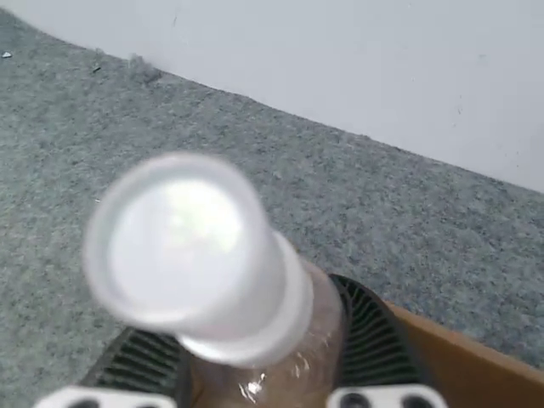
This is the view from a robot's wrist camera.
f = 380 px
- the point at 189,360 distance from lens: 9.0 centimetres
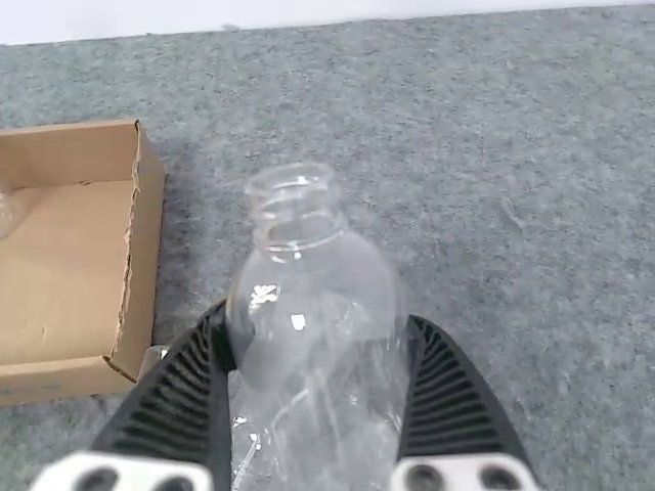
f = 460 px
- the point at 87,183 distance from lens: 32.5 centimetres
